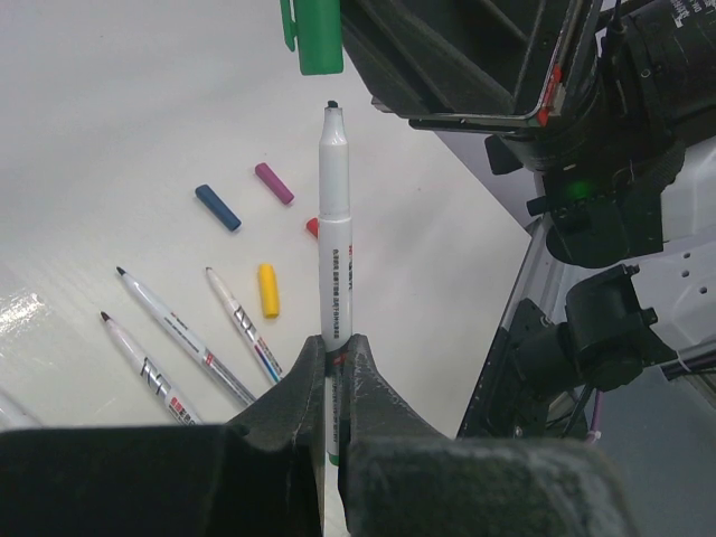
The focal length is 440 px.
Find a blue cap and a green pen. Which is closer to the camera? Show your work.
Blue cap: at (207, 196), depth ≈ 33.7 cm
Green pen: at (314, 28), depth ≈ 10.4 cm
Compare the depths: 10.4 < 33.7
Closer to the camera: green pen
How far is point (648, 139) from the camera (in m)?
0.228
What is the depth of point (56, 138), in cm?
29.7
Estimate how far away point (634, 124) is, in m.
0.226
